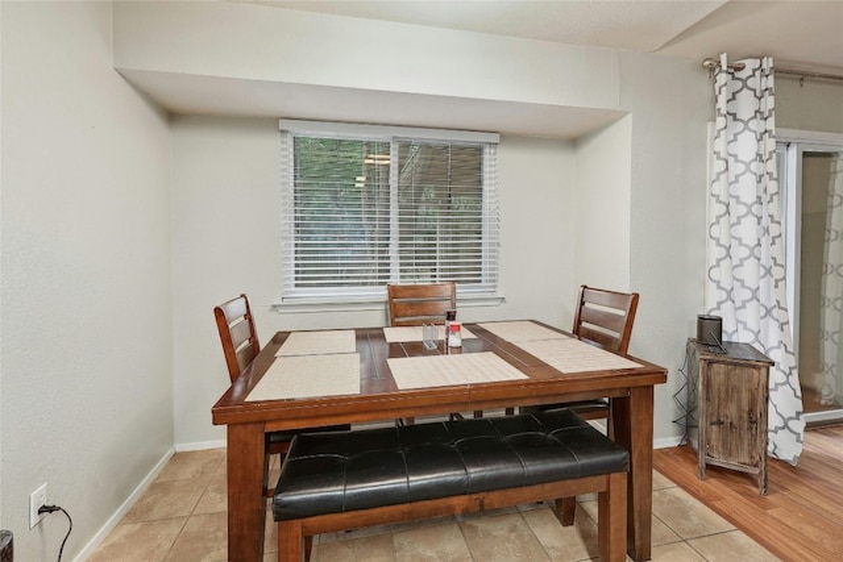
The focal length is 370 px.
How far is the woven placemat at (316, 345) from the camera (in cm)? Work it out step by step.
Endpoints: (279, 347), (356, 344)
True size ≈ 36.0 cm
Size in the image = sqrt((356 - 279)^2 + (347 - 344)^2) = 77 px
Distance = focal length * true size / size in the image = 370 * 36.0 / 77 = 173.0 cm
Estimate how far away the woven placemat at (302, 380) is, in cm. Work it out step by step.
Endpoints: (251, 390), (360, 383)
True size ≈ 37.8 cm
Size in the image = sqrt((360 - 251)^2 + (390 - 383)^2) = 109 px
Distance = focal length * true size / size in the image = 370 * 37.8 / 109 = 128.3 cm
